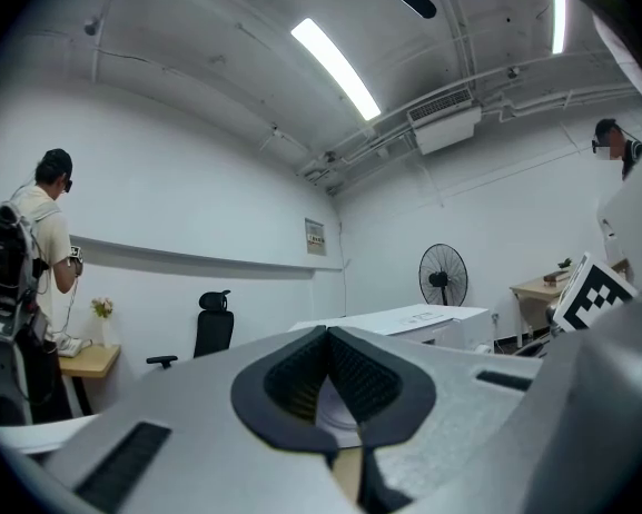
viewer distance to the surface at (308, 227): 261.7 cm
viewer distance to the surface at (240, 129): 173.7 cm
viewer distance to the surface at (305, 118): 190.8 cm
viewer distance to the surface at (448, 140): 178.8 cm
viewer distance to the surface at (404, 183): 251.8 cm
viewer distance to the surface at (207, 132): 148.8 cm
